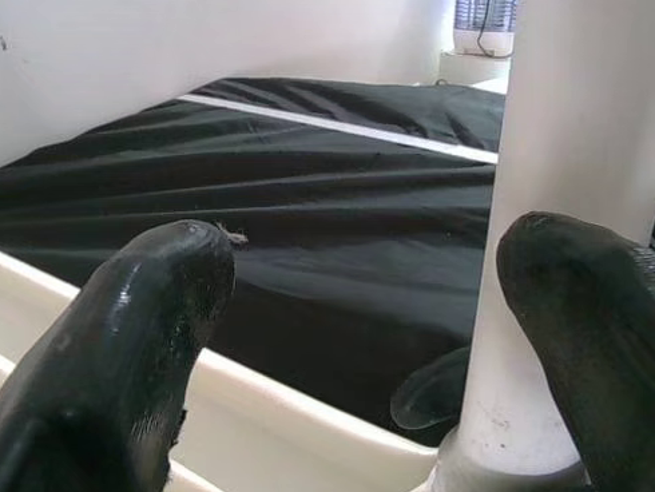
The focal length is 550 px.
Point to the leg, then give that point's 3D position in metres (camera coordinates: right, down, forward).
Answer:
(582, 98), at (0.045, -0.026, 0.094)

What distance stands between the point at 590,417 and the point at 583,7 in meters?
0.06

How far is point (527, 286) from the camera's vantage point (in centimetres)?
9.2

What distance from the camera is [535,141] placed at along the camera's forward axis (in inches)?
4.04

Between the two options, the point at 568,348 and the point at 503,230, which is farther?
the point at 503,230

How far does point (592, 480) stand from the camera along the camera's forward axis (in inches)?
2.96

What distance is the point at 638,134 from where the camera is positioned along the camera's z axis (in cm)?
9.5

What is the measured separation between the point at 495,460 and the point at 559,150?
0.07 metres

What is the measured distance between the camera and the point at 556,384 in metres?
0.08

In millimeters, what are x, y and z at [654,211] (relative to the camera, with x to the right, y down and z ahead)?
(63, -7, 105)

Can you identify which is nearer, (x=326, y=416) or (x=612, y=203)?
(x=612, y=203)

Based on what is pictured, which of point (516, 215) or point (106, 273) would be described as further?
point (516, 215)

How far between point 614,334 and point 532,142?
4.6 centimetres

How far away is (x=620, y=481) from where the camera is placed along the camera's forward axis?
69 millimetres

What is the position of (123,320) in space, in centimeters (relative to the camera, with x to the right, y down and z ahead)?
(-2.4, 0.9, 6.4)

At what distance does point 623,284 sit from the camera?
0.07 meters

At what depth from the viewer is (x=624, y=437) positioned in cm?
6.8
